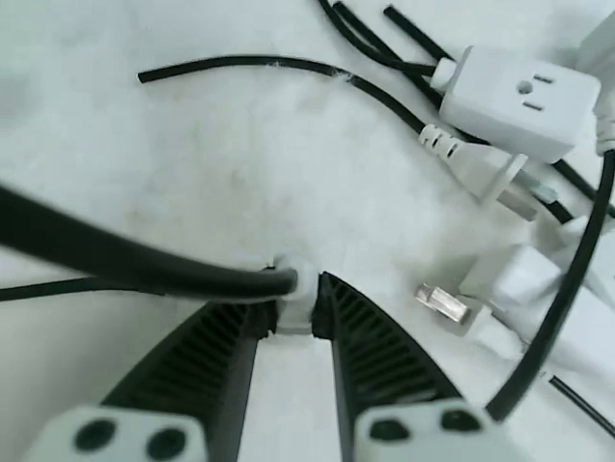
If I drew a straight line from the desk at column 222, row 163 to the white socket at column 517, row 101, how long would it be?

0.114 m

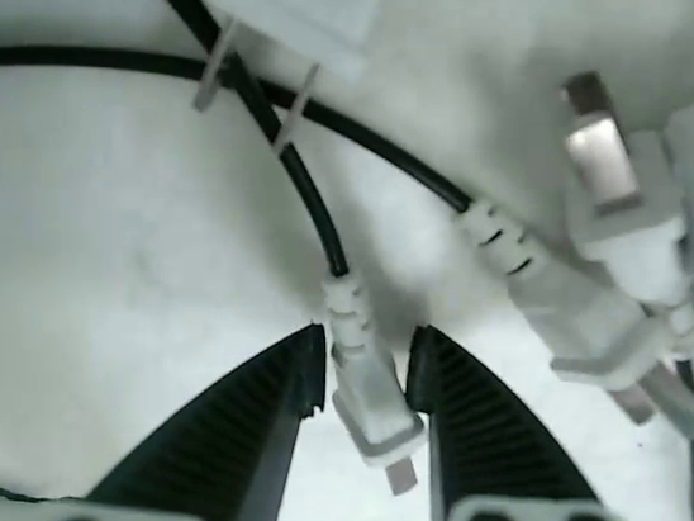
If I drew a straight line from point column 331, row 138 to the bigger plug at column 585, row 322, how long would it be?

0.056 m

